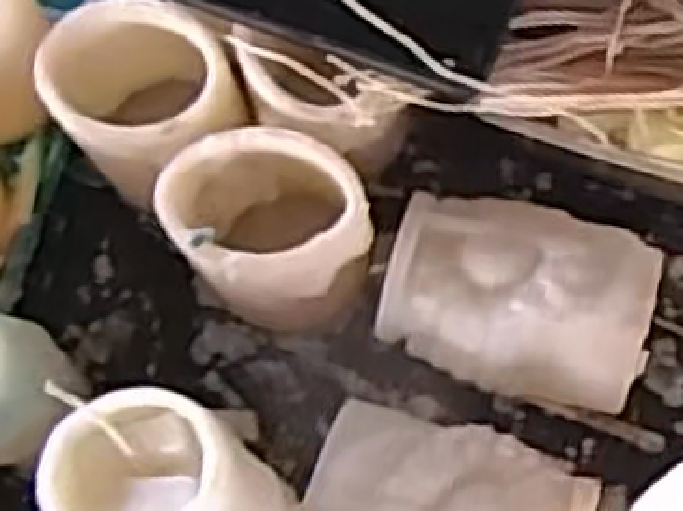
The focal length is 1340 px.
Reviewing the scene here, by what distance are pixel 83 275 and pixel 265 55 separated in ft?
0.456

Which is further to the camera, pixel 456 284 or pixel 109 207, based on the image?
pixel 109 207

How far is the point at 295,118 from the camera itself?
518 millimetres

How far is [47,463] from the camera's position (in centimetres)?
46.4

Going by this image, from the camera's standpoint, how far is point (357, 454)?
1.645 feet

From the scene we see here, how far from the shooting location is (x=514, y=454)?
1.642 ft

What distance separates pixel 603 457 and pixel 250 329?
6.21 inches

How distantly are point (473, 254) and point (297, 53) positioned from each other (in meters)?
0.103

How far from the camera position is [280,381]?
1.871 ft

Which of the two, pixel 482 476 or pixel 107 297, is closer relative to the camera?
pixel 482 476

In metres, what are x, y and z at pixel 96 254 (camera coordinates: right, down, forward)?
(-0.106, 0.000, 0.591)

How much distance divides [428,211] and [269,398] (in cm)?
10.8

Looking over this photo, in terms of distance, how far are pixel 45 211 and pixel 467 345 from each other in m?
0.200

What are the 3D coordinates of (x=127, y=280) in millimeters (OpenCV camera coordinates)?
(-92, 11, 590)

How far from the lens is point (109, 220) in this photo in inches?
23.51

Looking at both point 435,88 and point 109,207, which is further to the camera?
point 109,207

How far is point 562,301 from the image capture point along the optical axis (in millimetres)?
506

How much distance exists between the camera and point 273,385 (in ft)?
1.872

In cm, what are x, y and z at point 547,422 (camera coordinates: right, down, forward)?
(8.5, 6.9, 54.9)

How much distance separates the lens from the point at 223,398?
573 millimetres

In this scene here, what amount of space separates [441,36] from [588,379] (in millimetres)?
144
